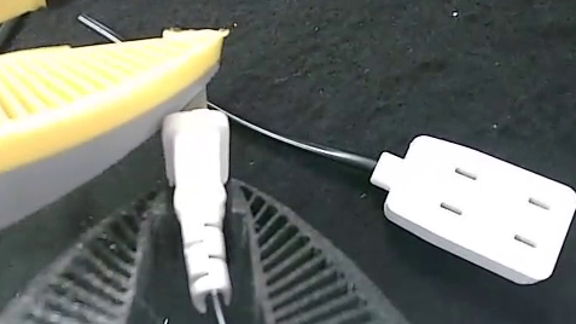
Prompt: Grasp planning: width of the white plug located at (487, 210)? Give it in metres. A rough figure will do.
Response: 0.03 metres

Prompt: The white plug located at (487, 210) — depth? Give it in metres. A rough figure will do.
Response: 0.16 metres

